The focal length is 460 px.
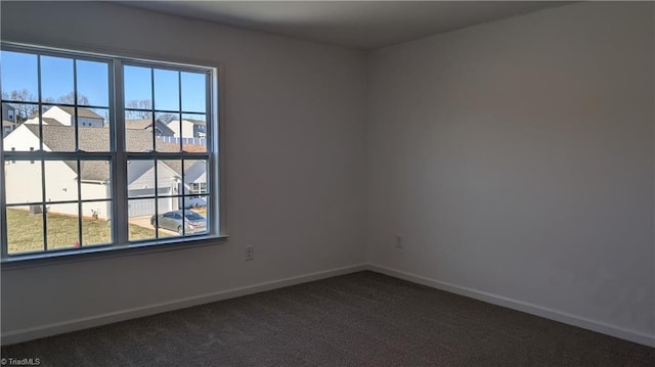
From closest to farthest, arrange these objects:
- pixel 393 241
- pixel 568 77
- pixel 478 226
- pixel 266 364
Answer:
pixel 266 364
pixel 568 77
pixel 478 226
pixel 393 241

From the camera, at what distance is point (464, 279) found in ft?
13.8

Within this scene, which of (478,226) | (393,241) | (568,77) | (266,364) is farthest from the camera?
(393,241)

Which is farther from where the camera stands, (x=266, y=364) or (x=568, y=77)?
(x=568, y=77)

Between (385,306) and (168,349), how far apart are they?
1768 millimetres

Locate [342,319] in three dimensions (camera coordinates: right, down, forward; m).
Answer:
(0.12, 1.06, 3.58)

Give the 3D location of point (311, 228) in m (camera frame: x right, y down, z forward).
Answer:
(-0.16, 0.46, 4.66)

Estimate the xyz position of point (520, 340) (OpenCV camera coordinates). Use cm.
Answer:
(133, 109, 315)

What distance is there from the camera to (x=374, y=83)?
4984 mm

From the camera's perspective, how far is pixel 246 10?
3553mm

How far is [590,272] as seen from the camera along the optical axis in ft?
11.1

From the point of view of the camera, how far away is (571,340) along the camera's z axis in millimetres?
3158

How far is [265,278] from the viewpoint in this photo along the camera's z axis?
4.33 metres

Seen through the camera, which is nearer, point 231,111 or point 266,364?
point 266,364

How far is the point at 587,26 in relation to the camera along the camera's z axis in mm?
3309

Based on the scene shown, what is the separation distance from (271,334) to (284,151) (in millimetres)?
1787

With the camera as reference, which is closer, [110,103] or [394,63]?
[110,103]

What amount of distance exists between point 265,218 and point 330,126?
3.92ft

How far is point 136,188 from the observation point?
3.64 meters

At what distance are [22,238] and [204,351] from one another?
151 cm

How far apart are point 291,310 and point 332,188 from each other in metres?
1.47

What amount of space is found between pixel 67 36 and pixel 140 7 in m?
0.57

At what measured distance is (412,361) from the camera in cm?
287
